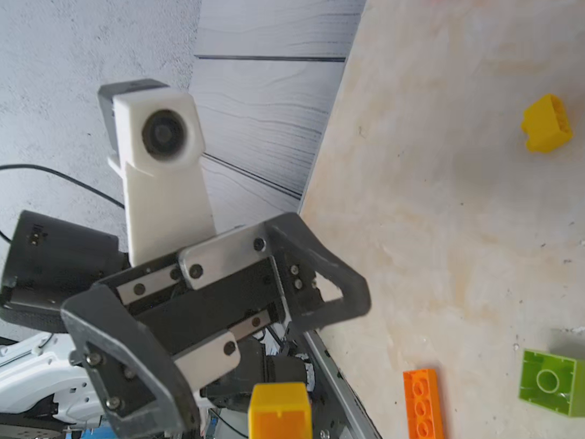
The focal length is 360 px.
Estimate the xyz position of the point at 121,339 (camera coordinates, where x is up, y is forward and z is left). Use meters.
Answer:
(-0.040, 0.123, 0.061)

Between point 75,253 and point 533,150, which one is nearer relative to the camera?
point 75,253

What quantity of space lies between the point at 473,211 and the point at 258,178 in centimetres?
42.5

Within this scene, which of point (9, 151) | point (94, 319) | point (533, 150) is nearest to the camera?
point (94, 319)

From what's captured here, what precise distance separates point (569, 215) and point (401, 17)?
12.93 inches

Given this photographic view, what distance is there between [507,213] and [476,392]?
5.26 inches

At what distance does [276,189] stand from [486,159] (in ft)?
1.379

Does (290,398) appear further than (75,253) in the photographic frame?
No

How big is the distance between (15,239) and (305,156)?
20.41 inches

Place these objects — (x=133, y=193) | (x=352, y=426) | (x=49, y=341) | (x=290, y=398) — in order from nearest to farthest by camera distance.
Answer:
(x=290, y=398) → (x=133, y=193) → (x=49, y=341) → (x=352, y=426)

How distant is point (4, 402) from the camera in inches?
14.46

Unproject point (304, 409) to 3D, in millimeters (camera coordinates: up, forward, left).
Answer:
(-45, 87, -3)

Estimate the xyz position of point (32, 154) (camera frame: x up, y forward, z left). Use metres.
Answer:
(0.089, 0.554, 0.395)

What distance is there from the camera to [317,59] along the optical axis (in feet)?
2.062

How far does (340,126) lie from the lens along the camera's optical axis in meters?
0.569

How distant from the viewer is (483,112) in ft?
1.094

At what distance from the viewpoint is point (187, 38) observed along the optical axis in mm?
581

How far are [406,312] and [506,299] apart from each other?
0.106m

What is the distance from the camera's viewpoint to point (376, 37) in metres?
0.525

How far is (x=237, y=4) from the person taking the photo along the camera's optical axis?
586mm

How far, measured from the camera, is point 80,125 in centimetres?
56.6

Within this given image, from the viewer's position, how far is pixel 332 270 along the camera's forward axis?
0.168 m

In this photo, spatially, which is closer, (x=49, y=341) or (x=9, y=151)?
(x=49, y=341)
